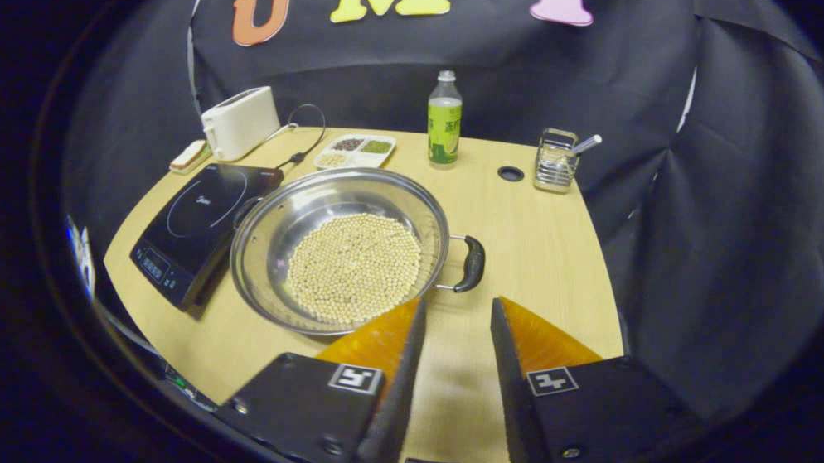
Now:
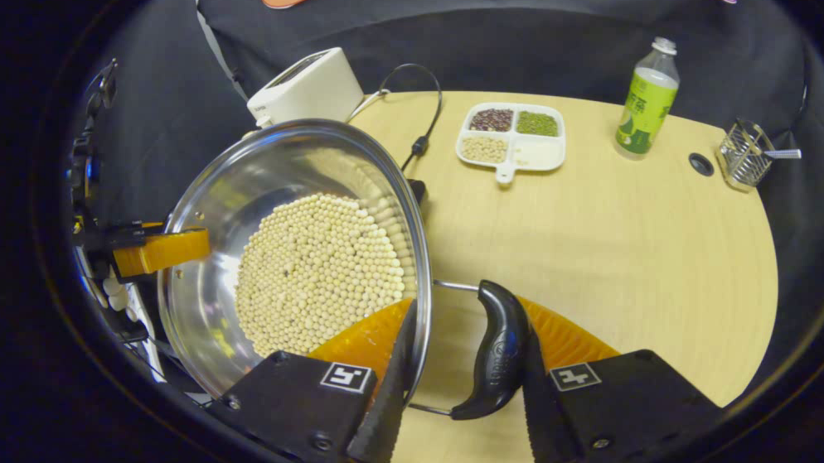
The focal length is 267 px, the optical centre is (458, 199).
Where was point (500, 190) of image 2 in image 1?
hidden
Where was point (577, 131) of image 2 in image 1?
[403, 151]
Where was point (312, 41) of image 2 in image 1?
[257, 79]
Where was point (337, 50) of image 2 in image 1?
[267, 88]
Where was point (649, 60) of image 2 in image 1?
[437, 90]
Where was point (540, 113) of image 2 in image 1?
[383, 141]
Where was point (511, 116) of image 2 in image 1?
[361, 142]
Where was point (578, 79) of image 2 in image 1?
hidden
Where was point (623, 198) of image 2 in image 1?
hidden
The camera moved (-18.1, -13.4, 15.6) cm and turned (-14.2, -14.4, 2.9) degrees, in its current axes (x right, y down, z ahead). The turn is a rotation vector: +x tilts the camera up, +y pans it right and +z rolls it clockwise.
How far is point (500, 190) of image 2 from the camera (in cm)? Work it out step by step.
In image 1: hidden, so can't triangulate
Depth by eye ~ 34.5 cm
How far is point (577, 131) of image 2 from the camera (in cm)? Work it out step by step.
In image 1: (403, 151)
Lens distortion: too large to triangulate
Depth by eye ~ 39.4 cm
